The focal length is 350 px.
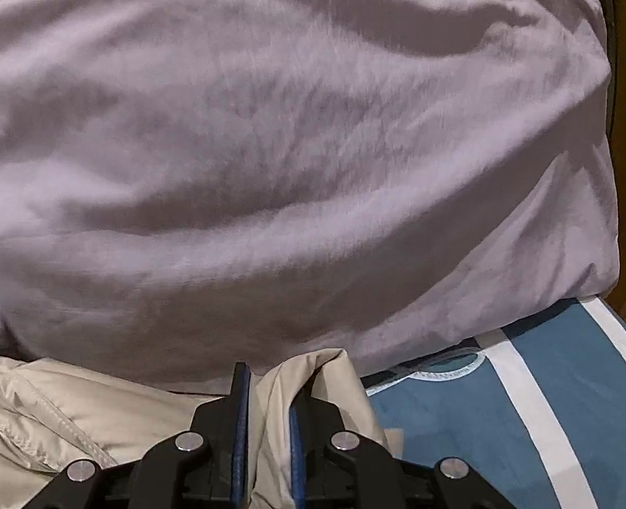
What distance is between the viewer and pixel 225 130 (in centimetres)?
15.7

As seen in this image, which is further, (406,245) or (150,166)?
(406,245)

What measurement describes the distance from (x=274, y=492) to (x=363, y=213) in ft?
0.450

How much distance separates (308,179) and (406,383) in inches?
6.24

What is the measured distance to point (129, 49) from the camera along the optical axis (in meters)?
0.137

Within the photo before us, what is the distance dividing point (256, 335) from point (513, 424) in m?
0.185

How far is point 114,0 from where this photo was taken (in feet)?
0.430

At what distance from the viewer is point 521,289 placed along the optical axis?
0.752 feet

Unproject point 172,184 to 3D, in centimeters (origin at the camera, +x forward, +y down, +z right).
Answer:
(15.5, -3.4, -6.6)

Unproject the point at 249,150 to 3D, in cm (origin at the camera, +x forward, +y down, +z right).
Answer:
(16.2, -5.0, -2.9)

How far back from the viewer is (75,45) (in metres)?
0.131

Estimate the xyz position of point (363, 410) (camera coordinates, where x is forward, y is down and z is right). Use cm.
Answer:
(11.2, 5.3, 1.9)

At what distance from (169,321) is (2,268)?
0.394 feet

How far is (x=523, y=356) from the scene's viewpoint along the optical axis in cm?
23.6

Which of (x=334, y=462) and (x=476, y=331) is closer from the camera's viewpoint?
(x=334, y=462)

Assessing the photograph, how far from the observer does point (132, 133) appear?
0.482ft

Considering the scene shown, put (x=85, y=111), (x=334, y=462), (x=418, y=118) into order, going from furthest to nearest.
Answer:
(x=418, y=118)
(x=85, y=111)
(x=334, y=462)

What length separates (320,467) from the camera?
0.226ft

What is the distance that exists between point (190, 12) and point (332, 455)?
0.658ft

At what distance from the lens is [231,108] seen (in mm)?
156

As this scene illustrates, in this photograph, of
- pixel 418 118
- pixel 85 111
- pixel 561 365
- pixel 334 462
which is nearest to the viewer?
pixel 334 462

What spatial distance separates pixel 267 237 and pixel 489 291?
158mm
